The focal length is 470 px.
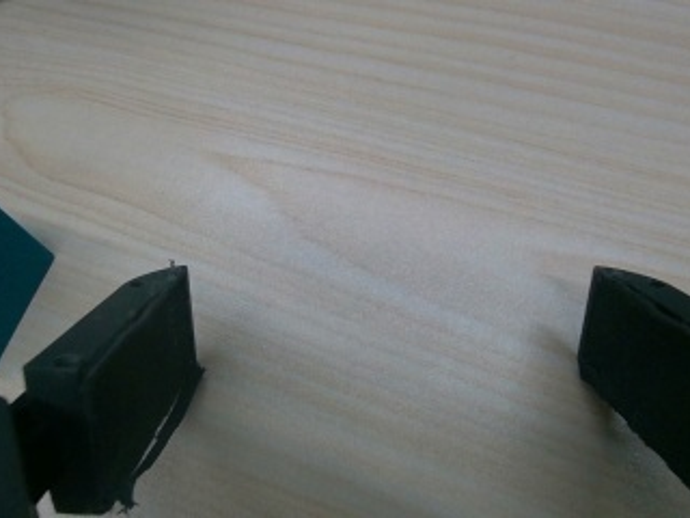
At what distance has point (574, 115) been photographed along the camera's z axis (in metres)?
0.135

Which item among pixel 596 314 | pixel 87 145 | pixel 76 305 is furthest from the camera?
pixel 87 145

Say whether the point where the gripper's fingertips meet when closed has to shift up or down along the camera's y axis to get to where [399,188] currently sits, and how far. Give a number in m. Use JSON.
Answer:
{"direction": "up", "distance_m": 0.025}

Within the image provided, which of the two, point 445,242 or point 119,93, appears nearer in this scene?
point 445,242

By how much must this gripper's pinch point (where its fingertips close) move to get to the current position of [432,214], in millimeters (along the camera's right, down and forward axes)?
(13, -18, 7)

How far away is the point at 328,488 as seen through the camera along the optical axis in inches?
3.52

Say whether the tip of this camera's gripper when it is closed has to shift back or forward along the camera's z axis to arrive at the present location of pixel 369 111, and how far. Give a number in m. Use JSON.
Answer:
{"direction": "forward", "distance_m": 0.024}

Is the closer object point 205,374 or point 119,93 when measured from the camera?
point 205,374

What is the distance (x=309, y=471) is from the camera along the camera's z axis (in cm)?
9.1

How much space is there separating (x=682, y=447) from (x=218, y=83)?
142mm

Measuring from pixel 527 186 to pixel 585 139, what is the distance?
0.084 ft

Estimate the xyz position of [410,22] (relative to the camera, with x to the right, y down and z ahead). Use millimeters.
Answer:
(22, -79, 156)

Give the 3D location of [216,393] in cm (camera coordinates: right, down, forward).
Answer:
(-2.7, 2.8, 9.8)

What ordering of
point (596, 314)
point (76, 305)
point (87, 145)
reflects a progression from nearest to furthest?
point (596, 314) → point (76, 305) → point (87, 145)

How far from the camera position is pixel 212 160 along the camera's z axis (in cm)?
12.8

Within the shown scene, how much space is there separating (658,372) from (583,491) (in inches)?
1.25

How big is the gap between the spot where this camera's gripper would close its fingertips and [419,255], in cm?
1.2

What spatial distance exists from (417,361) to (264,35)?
0.117 metres

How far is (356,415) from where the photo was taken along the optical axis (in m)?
0.096

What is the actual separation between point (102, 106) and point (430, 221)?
0.103 metres

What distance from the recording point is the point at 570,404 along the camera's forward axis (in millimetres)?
96

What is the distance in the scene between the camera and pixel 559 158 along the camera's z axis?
0.418 ft

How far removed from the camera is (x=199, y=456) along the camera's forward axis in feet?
0.303

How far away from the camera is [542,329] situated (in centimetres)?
10.4

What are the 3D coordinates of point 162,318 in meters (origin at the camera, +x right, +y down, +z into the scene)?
(-0.029, 0.009, 0.074)

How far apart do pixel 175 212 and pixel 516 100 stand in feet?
0.335

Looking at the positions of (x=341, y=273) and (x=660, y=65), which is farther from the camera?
(x=660, y=65)
